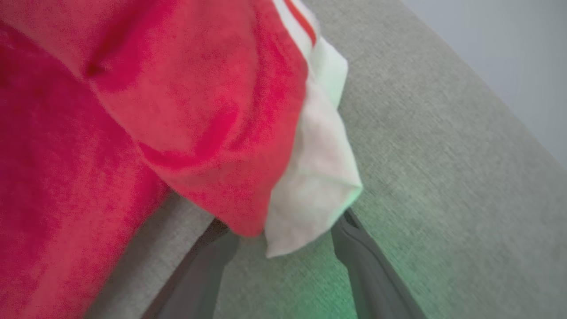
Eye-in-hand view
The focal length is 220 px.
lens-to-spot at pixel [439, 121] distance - 15 centimeters
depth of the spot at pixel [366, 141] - 13 centimeters
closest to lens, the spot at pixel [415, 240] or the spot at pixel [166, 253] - the spot at pixel [166, 253]
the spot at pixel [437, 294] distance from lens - 12 centimeters
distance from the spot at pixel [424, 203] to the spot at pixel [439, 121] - 6 centimeters
